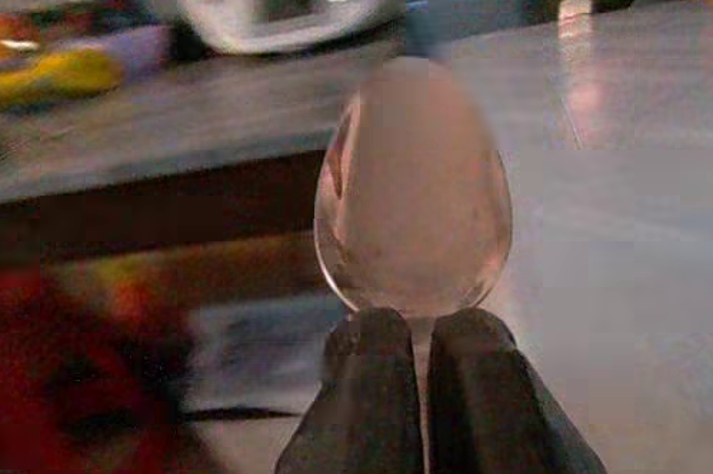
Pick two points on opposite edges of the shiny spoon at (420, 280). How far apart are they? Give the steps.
Physical span ≈ 3.9 cm
Endpoints: (317, 249), (481, 299)
Apparent span = √((481 − 317)² + (299 − 249)²) = 171 px
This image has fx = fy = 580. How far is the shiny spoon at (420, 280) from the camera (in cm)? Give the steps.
Distance = focal length × physical span ÷ apparent span = 580 × 3.9 ÷ 171 = 13.2 cm
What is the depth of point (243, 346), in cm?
103.2
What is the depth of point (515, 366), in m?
0.073
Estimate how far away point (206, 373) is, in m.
0.989
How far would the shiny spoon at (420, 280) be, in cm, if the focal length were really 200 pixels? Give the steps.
Distance = focal length × physical span ÷ apparent span = 200 × 3.9 ÷ 171 = 4.6 cm
